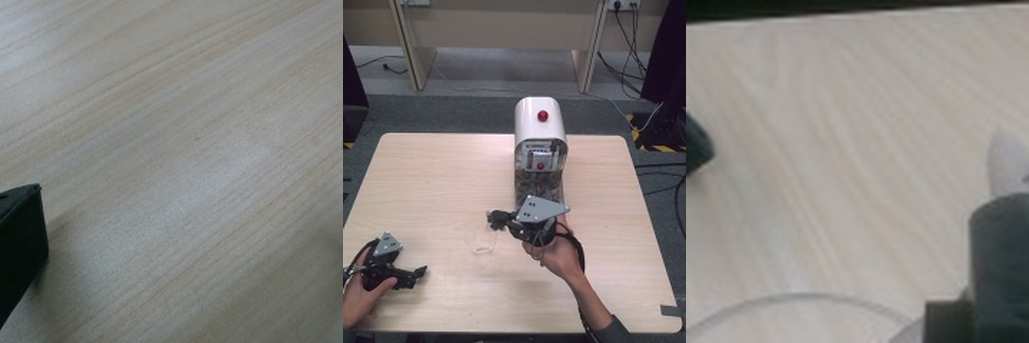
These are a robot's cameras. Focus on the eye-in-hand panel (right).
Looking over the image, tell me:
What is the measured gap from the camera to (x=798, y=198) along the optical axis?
1.193 ft

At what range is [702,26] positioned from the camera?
48.7cm

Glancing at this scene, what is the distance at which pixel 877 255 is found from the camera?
0.34m

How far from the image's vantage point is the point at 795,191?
368 millimetres

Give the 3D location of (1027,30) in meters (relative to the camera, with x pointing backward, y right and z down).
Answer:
(-0.517, 0.115, -0.095)

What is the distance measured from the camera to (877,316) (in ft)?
1.01

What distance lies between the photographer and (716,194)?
0.36 m

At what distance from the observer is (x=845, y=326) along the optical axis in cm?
30.2

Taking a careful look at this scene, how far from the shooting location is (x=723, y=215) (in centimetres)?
35.4

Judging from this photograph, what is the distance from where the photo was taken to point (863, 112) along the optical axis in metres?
0.42
